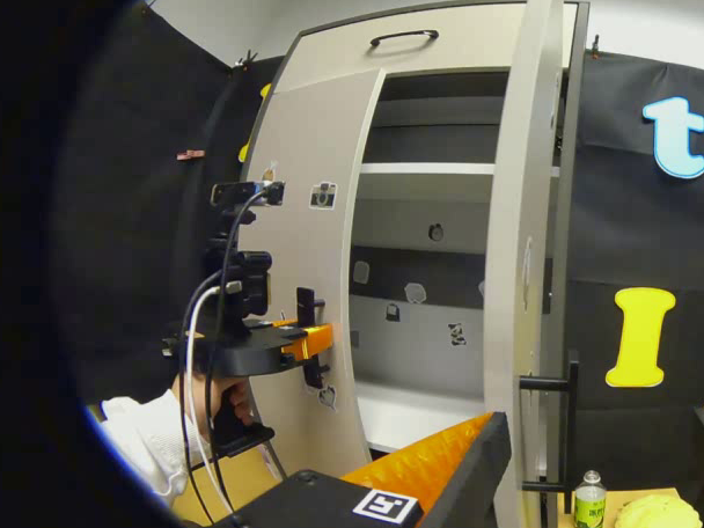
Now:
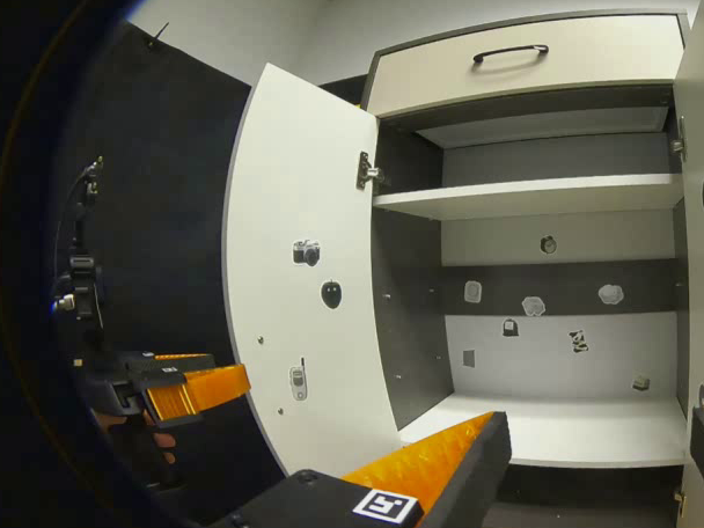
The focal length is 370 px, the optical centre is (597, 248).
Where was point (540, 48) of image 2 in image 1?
[430, 33]
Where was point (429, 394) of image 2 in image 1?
hidden
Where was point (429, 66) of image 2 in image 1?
[333, 48]
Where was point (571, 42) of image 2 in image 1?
[468, 27]
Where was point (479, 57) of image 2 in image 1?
[376, 40]
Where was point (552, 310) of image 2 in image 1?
[433, 299]
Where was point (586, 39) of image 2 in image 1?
[479, 26]
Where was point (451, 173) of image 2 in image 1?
hidden
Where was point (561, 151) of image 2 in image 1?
[461, 139]
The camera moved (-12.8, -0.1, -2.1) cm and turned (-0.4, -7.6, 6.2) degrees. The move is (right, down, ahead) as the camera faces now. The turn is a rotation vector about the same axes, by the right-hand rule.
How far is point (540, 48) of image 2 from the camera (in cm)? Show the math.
Match in image 1: (430, 33)
Lens distortion: too large to triangulate
Depth ≈ 43.4 cm
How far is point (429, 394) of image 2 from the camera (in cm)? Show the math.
Match in image 1: hidden, so can't triangulate
Depth ≈ 60.4 cm
